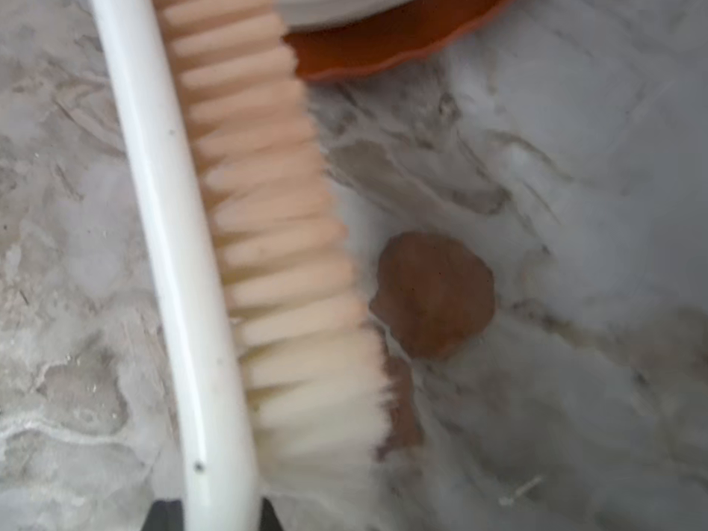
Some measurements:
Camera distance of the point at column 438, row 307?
19.0 cm
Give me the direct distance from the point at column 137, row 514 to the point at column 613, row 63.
22.9 cm
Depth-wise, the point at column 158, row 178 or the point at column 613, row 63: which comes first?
The point at column 158, row 178
